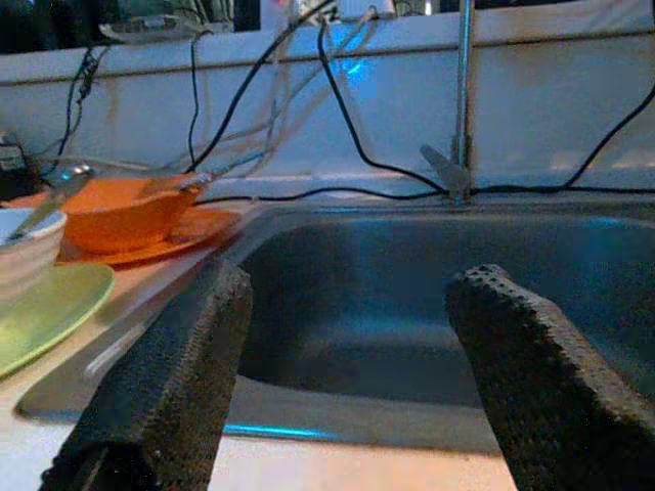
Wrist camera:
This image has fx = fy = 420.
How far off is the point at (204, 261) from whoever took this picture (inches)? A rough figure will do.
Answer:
Its depth is about 15 inches.
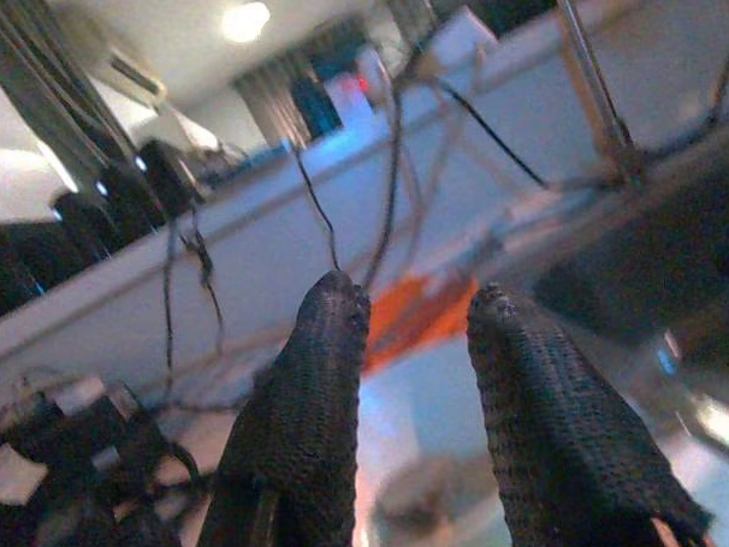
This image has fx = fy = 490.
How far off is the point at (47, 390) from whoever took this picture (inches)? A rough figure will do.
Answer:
Its depth is about 23 inches.
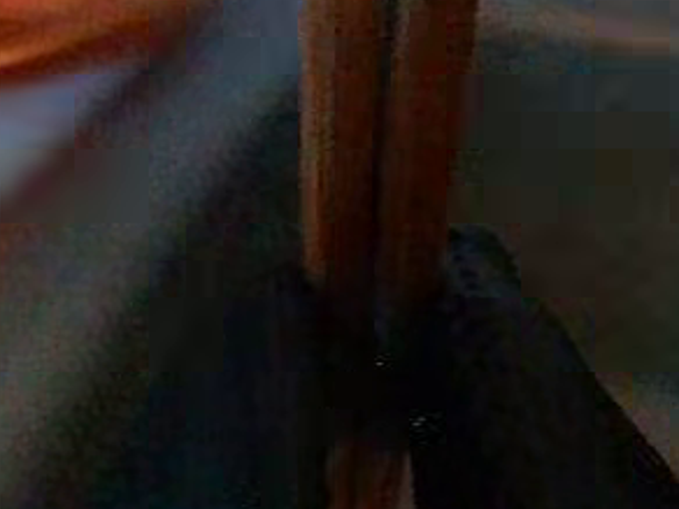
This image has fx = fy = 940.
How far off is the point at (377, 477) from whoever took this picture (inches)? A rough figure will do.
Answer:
Its depth is about 4 inches.
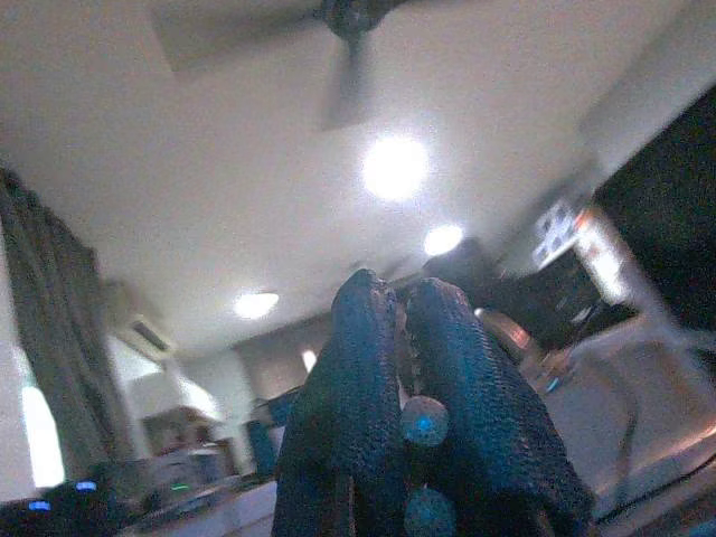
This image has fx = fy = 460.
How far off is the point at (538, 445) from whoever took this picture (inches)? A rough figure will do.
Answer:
Its depth is about 2 inches.
